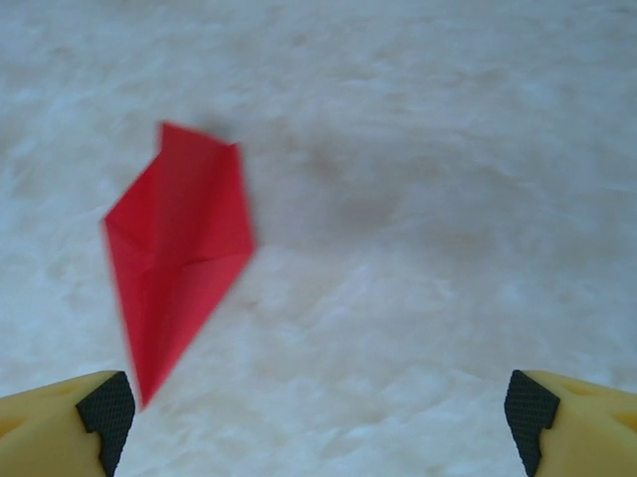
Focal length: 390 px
Prompt: closest to cam between the point at (265, 37) and the paper plane located at (179, 258)?
Response: the paper plane located at (179, 258)

Prompt: Say the depth of the point at (61, 35). In centimetres, please.
Response: 37.9 centimeters

Prompt: Range to the point at (29, 437), in centimetres?
Response: 6.3 centimeters

Prompt: How far away does the point at (598, 149) sit from the point where this was shot, in centimetres?
Response: 34.2 centimeters

